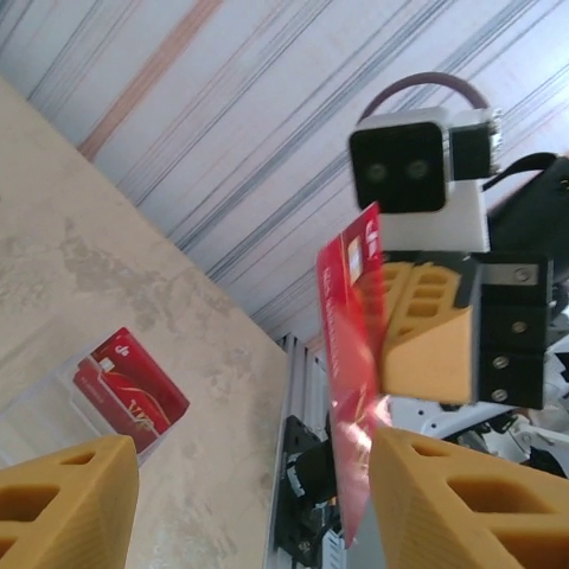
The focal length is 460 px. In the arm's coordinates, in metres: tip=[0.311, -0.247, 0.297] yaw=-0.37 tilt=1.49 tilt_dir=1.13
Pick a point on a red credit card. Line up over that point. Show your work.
Red credit card: pixel (120, 378)
Going straight down, the gripper lands: below the picture
Error right in the picture ≈ 0.058 m
Error up in the picture ≈ 0.227 m
Picture right, in the arm's axes = (cos(yaw), sin(yaw)) = (cos(-0.37), sin(-0.37)) = (0.932, -0.362)
Picture up, in the arm's axes = (-sin(yaw), cos(yaw)) = (0.362, 0.932)
Move = error right × picture right + error up × picture up = 0.058 × (0.932, -0.362) + 0.227 × (0.362, 0.932) = (0.136, 0.191) m
Goal = tip + move = (0.311, -0.247) + (0.136, 0.191) = (0.447, -0.056) m
Distance to move = √(0.136² + 0.191²) = 0.234 m
Lined up before the move (within 0.02 m)? 0.234 ≥ 0.02, so no
